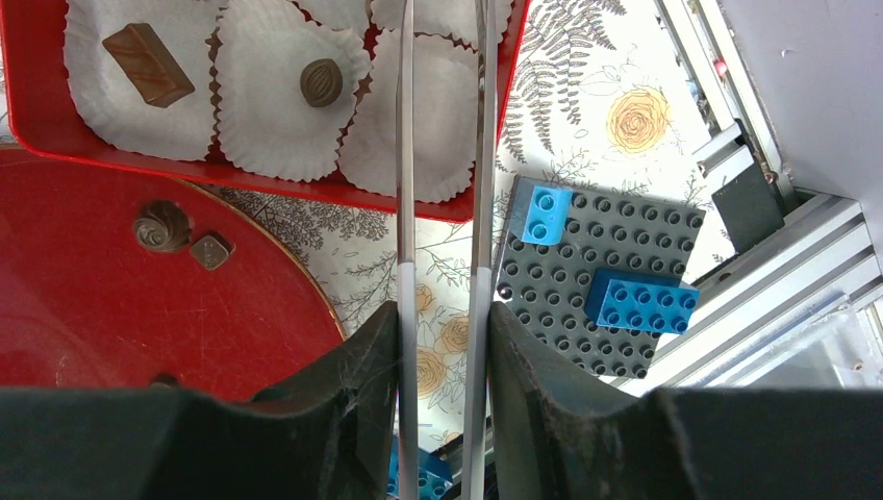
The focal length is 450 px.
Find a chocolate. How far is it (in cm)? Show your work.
Position in the image: (136, 47)
Endpoints: (130, 79), (168, 51)
Apparent size = sqrt((168 - 130)^2 + (79 - 51)^2) = 47 px
Real size ≈ 2.3 cm
Depth = focal length * real size / apparent size = 450 * 2.3 / 47 = 22.0 cm
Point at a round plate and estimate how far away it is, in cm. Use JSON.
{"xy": [121, 317], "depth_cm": 26.9}
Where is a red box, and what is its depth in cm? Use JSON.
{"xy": [53, 134], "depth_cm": 19.3}
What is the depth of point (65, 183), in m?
0.241
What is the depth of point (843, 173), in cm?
30.9
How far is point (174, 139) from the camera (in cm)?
23.3
